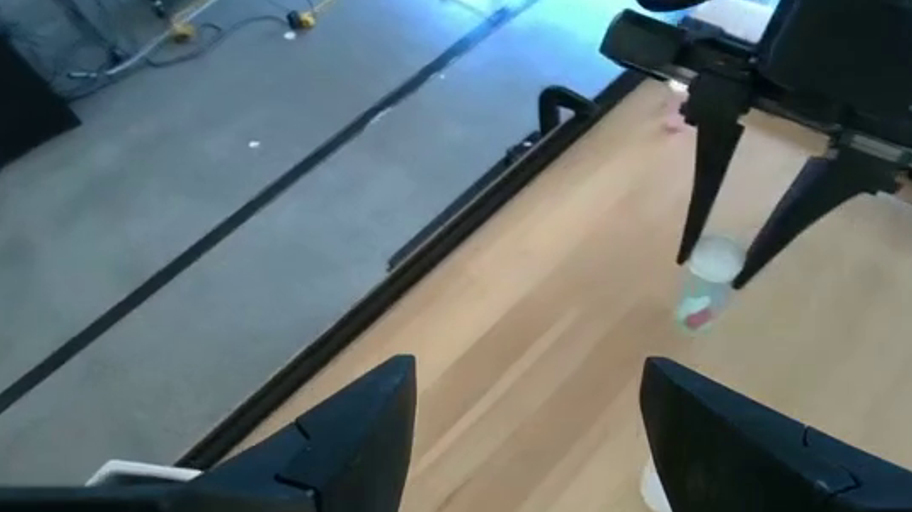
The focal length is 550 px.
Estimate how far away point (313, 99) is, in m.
2.230
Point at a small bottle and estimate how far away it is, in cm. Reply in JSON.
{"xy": [717, 261], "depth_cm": 26.7}
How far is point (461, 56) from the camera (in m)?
2.249
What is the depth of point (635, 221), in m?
0.608
